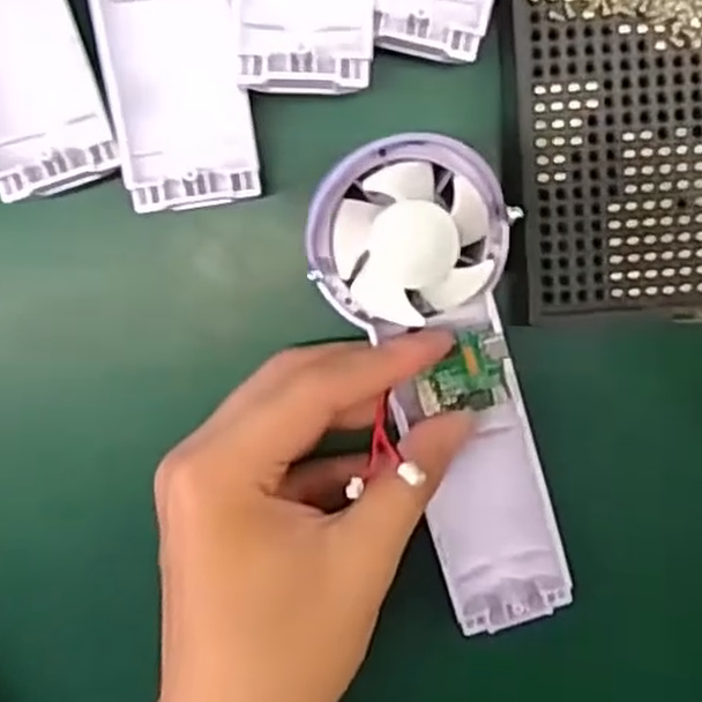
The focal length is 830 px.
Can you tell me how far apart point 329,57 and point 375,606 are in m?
0.168

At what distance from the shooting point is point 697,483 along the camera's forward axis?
350mm

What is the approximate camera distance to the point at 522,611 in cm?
30.1

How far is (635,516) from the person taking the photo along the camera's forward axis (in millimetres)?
359

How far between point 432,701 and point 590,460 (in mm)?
122

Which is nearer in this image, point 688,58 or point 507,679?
point 688,58

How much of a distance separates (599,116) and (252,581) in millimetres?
187

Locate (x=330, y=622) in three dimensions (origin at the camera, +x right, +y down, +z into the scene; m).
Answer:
(-0.006, 0.078, 0.245)

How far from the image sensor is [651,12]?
270 millimetres

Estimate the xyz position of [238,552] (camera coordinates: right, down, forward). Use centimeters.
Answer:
(-3.1, 5.6, 23.5)

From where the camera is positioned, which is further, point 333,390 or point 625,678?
point 625,678

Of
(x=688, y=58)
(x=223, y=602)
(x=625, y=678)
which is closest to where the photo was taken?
(x=223, y=602)

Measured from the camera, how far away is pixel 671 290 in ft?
0.938

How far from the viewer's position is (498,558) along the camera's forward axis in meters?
0.304

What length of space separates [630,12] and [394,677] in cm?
27.4

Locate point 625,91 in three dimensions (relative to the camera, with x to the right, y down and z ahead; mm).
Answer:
(93, -88, 276)

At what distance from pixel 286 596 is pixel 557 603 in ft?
0.371

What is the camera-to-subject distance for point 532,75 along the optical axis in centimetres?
27.6

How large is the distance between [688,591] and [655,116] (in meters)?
0.196

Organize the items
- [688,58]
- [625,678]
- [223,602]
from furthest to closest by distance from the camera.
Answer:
[625,678]
[688,58]
[223,602]

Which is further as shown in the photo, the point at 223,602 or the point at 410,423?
the point at 410,423

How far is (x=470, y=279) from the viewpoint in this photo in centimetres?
25.2

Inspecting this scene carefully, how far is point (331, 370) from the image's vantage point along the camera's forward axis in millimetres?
258
